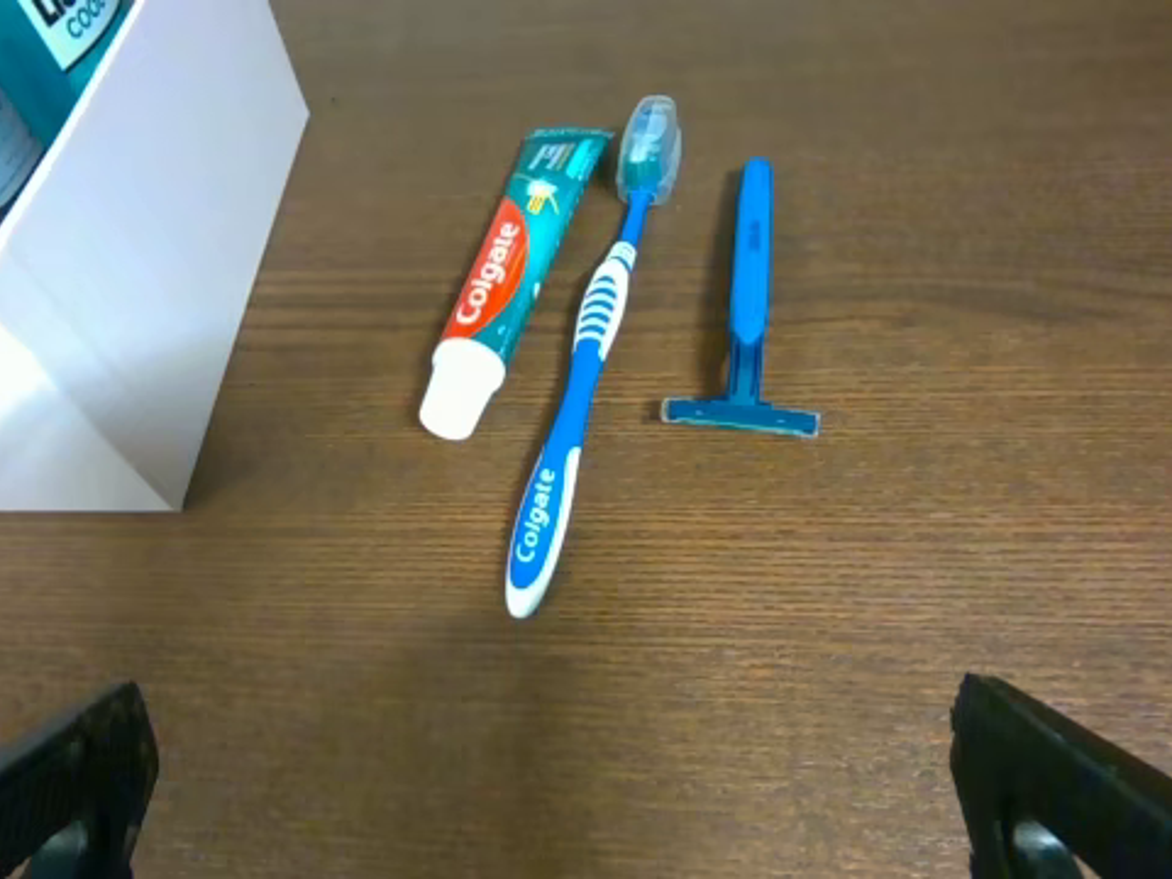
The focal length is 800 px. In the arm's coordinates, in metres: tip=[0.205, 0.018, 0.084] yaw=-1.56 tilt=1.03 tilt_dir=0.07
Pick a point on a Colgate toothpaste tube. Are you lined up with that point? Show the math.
Colgate toothpaste tube: pixel (557, 157)
Where the gripper would land if it went straight down: (572, 839)
Offset right in the picture: about 0.000 m
Offset up in the picture: about 0.219 m
Picture right, in the arm's axes = (cos(yaw), sin(yaw)) = (cos(-1.56), sin(-1.56)) = (0.011, -1.000)
Picture up, in the arm's axes = (-sin(yaw), cos(yaw)) = (1.000, 0.011)
Move = offset right * picture right + offset up * picture up = 0.000 * (0.011, -1.000) + 0.219 * (1.000, 0.011) = (0.219, 0.002) m
Goal = tip + move = (0.205, 0.018) + (0.219, 0.002) = (0.424, 0.020) m
Distance to move = sqrt(0.219^2 + 0.002^2) = 0.219 m
Lined up (within 0.02 m)? 0.219 >= 0.02, so no
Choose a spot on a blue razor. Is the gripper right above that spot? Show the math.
Blue razor: pixel (738, 411)
Where the gripper would land if it went straight down: (572, 839)
Offset right in the picture: about 0.050 m
Offset up in the picture: about 0.107 m
Picture right, in the arm's axes = (cos(yaw), sin(yaw)) = (cos(-1.56), sin(-1.56)) = (0.011, -1.000)
Picture up, in the arm's axes = (-sin(yaw), cos(yaw)) = (1.000, 0.011)
Move = offset right * picture right + offset up * picture up = 0.050 * (0.011, -1.000) + 0.107 * (1.000, 0.011) = (0.108, -0.049) m
Goal = tip + move = (0.205, 0.018) + (0.108, -0.049) = (0.313, -0.031) m
Distance to move = sqrt(0.108^2 + (-0.049)^2) = 0.119 m
Lined up (within 0.02 m)? 0.119 >= 0.02, so no
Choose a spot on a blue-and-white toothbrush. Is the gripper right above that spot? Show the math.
Blue-and-white toothbrush: pixel (650, 142)
Where the gripper would land if it went straight down: (572, 839)
Offset right in the picture: about 0.033 m
Offset up in the picture: about 0.211 m
Picture right, in the arm's axes = (cos(yaw), sin(yaw)) = (cos(-1.56), sin(-1.56)) = (0.011, -1.000)
Picture up, in the arm's axes = (-sin(yaw), cos(yaw)) = (1.000, 0.011)
Move = offset right * picture right + offset up * picture up = 0.033 * (0.011, -1.000) + 0.211 * (1.000, 0.011) = (0.211, -0.031) m
Goal = tip + move = (0.205, 0.018) + (0.211, -0.031) = (0.416, -0.013) m
Distance to move = sqrt(0.211^2 + (-0.031)^2) = 0.213 m
Lined up (within 0.02 m)? 0.213 >= 0.02, so no
